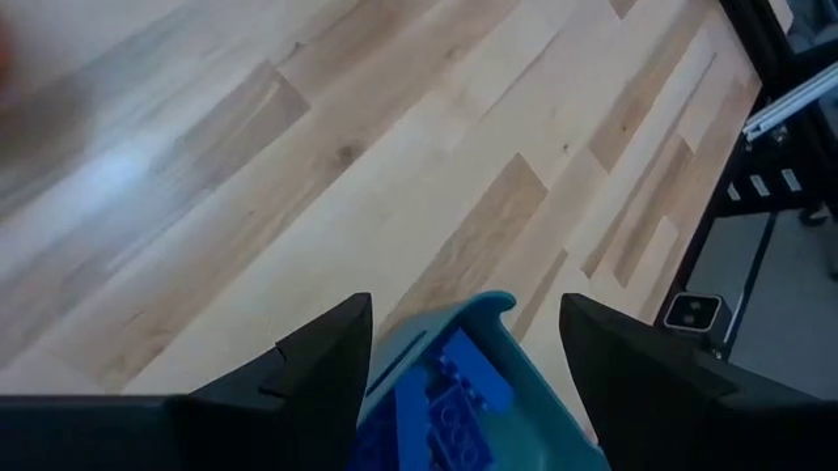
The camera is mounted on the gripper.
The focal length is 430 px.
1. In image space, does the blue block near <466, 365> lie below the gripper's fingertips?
yes
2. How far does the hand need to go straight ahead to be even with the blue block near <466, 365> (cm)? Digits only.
13.0
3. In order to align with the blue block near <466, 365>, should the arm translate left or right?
right
